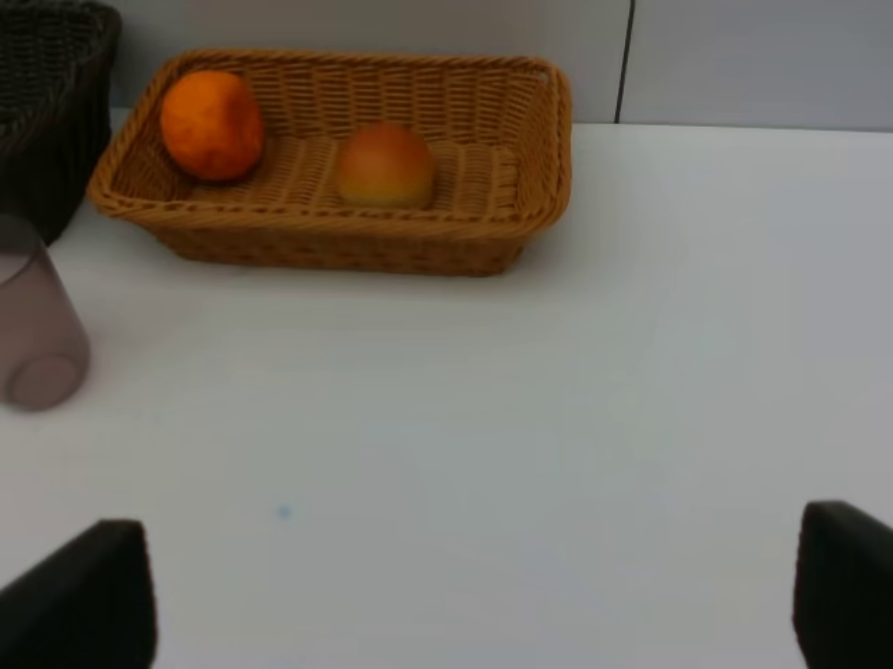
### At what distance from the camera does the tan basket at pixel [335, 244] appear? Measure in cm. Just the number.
51.4

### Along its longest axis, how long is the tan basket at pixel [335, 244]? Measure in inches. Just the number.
11.6

